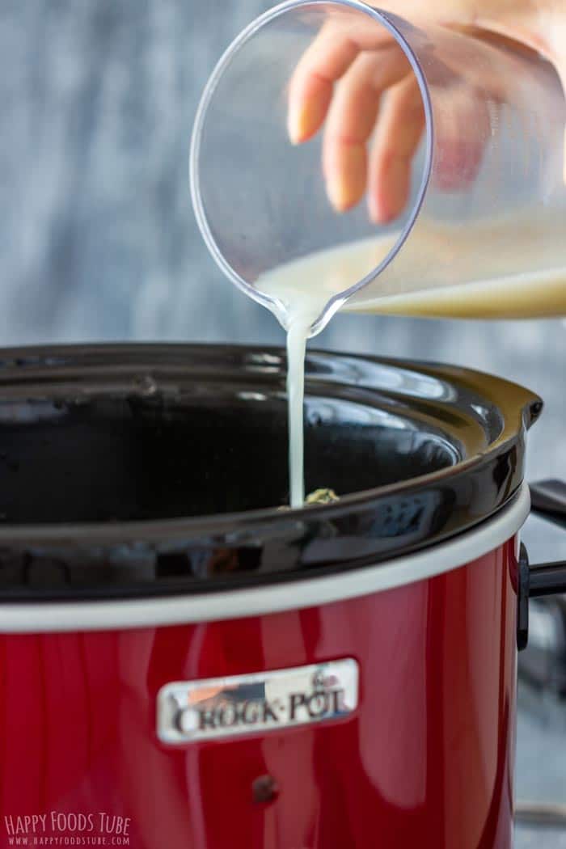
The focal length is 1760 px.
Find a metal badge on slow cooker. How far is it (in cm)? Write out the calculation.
Location: (257, 702)
Edge pixels: (157, 717), (357, 685)
Span in the image = sqrt((357 - 157)**2 + (717 - 685)**2) = 203 px
Physical span ~ 7.2 cm
Depth = focal length * physical span / span in the image = 1760 * 7.2 / 203 = 62.4 cm
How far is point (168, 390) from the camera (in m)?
0.852
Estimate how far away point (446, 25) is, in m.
0.804
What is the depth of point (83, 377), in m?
0.852
